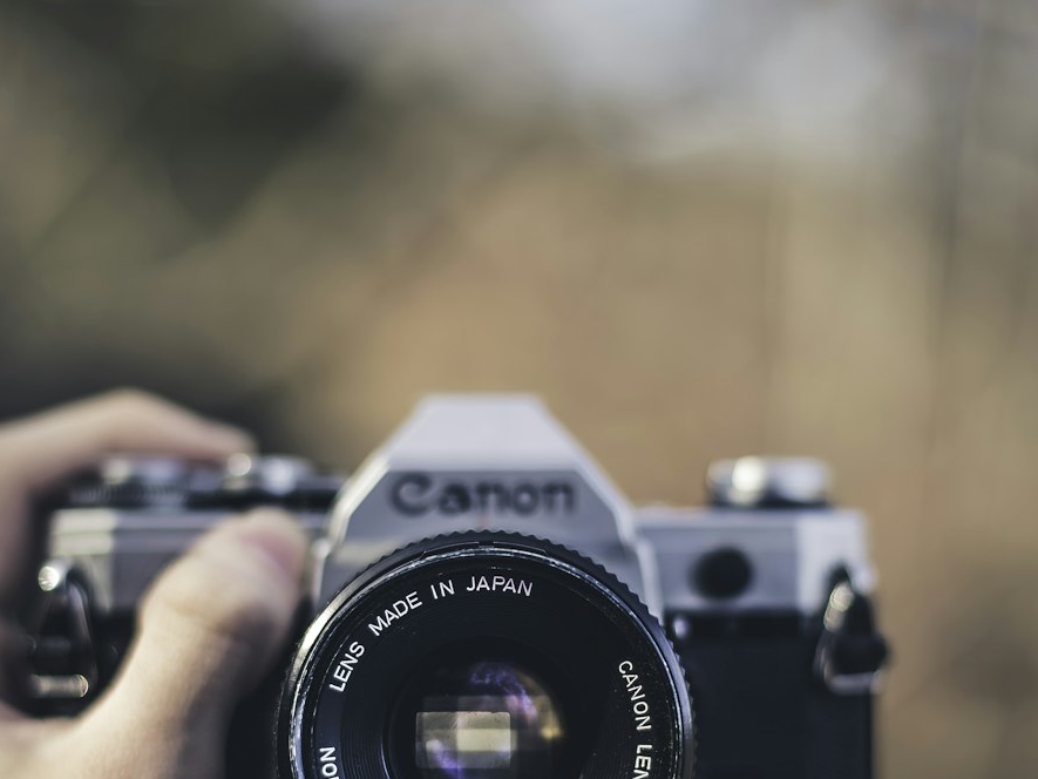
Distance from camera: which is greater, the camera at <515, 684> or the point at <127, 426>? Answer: point at <127, 426>
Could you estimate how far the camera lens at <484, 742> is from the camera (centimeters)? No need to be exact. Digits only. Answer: 24
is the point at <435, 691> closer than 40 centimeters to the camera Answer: Yep.
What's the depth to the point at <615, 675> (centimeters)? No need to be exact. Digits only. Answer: 23
